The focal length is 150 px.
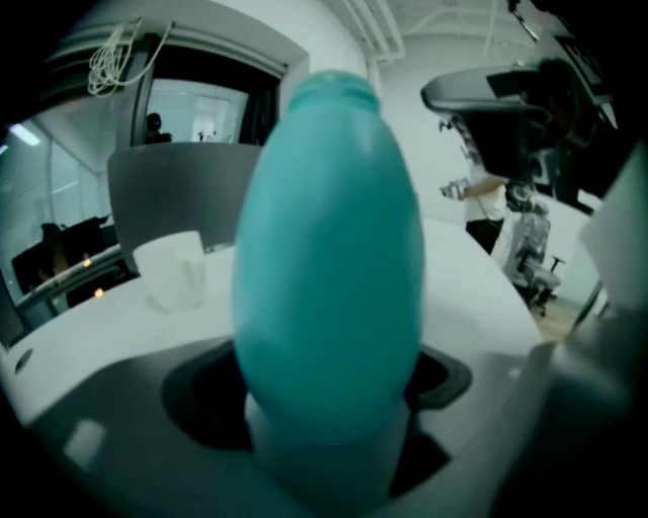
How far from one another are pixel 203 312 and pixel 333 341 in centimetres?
16.7

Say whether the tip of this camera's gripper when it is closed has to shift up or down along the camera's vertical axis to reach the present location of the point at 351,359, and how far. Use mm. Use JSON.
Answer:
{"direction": "up", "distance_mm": 18}

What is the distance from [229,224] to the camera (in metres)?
0.32

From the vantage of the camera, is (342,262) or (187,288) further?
(187,288)

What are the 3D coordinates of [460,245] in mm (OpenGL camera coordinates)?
(417, 46, -389)

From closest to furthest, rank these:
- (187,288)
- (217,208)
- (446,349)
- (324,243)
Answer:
(324,243) → (446,349) → (187,288) → (217,208)

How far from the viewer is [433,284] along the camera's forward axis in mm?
193

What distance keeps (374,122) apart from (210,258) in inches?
14.04

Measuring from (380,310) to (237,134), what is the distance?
132.0cm

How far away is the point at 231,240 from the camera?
0.33 metres

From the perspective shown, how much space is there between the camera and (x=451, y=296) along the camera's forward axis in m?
0.16

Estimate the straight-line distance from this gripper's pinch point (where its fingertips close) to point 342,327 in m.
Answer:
0.07

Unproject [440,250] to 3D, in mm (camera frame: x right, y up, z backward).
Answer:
(286, 24, -332)

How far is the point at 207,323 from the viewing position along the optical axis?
12.4 centimetres

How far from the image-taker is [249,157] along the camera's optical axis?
307 mm

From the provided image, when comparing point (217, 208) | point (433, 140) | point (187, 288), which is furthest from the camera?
point (433, 140)

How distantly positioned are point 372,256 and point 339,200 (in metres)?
0.02

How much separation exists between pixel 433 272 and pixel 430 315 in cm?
11.7

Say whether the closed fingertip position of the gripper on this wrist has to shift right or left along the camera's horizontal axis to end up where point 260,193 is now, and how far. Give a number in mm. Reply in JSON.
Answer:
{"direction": "left", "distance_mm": 31}

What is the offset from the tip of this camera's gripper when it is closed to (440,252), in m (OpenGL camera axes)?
(0.268, 0.071, -0.211)

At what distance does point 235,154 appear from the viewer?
27.8cm

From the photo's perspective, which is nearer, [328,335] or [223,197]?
[328,335]

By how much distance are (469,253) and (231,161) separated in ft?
2.08

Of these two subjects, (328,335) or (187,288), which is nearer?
(328,335)

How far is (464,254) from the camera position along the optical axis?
31.4 cm

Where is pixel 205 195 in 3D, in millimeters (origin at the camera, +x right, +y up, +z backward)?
(-256, 135, -258)

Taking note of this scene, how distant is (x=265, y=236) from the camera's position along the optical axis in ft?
0.15
